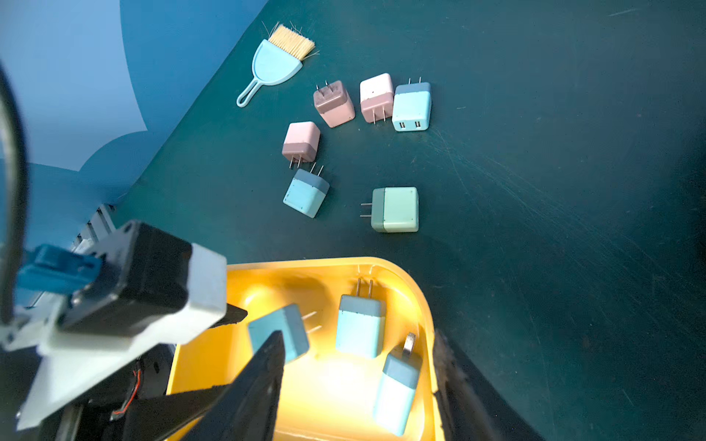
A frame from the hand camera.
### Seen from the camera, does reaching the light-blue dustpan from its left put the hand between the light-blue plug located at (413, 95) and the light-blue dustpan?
No.

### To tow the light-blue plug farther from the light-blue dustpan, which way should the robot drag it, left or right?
Right.

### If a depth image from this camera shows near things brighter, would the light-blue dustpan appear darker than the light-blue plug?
Yes.

